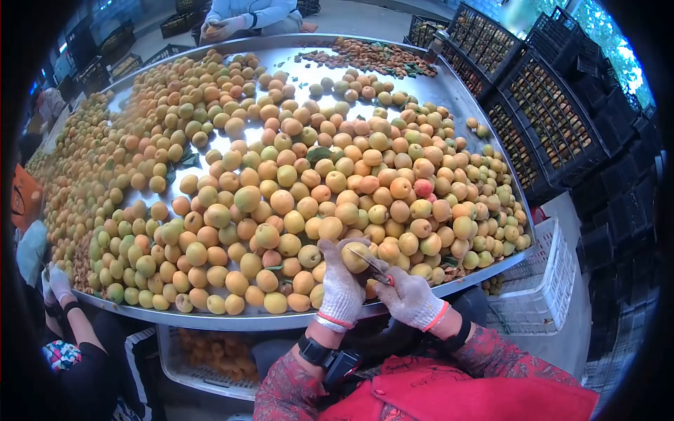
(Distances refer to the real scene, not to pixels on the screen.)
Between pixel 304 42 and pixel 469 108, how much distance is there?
2.588 feet

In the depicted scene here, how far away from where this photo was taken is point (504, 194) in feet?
1.759

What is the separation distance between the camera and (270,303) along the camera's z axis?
1.176ft

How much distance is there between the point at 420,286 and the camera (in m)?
0.298

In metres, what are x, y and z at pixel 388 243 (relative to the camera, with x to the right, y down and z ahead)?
(0.090, 0.070, 0.400)

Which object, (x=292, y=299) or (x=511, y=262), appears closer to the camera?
(x=292, y=299)

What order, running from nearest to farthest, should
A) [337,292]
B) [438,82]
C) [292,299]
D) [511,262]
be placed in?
[337,292], [292,299], [511,262], [438,82]

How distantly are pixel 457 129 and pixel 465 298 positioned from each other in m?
0.606

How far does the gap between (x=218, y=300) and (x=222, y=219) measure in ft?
0.513

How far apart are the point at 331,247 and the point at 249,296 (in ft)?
0.644

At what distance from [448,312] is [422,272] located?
12.7cm

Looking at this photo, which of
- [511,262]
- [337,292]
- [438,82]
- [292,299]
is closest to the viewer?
[337,292]

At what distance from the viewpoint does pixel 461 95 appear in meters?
0.790

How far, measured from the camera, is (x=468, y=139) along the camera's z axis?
0.685 metres

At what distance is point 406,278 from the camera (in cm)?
30.5

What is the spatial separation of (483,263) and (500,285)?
747 millimetres

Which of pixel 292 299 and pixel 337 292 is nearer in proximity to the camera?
pixel 337 292

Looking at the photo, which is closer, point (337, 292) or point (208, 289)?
point (337, 292)

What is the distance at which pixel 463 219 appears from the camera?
0.411 metres

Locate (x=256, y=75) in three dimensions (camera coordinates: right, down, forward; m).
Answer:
(-0.305, -0.475, 0.628)

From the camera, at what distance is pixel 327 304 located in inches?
11.68

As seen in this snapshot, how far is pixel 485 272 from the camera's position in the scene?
0.436 m

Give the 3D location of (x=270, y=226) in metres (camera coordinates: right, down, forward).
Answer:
(-0.127, 0.036, 0.374)
